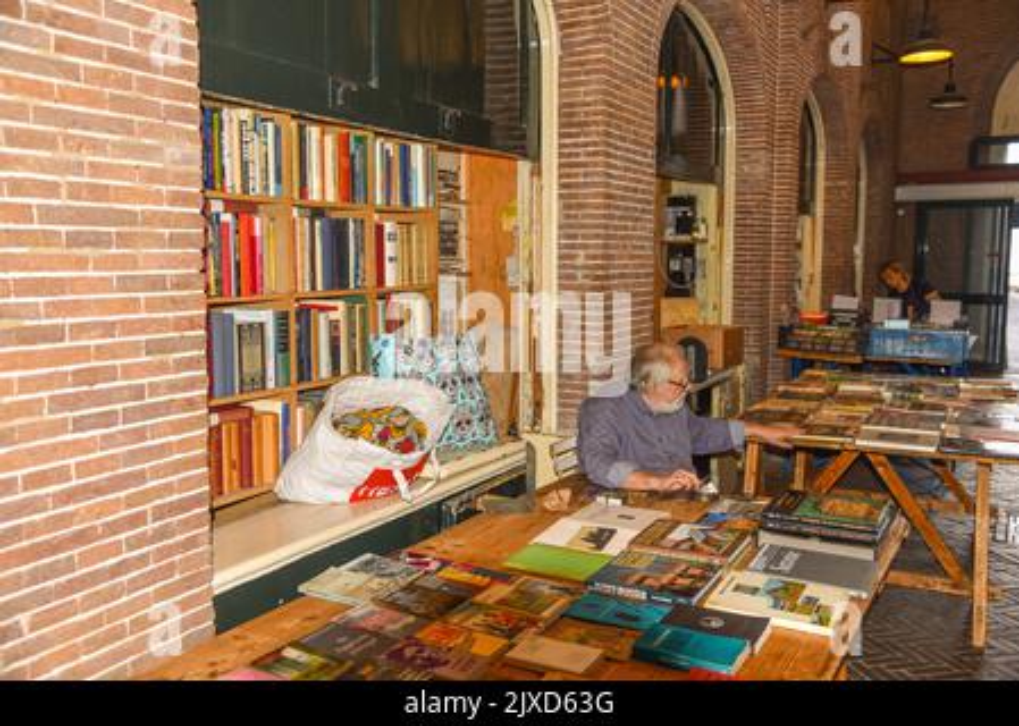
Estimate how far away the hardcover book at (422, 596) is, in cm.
238.9
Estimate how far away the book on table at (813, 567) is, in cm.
256.9
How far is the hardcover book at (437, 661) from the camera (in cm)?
203.7
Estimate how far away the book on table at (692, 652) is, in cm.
203.9
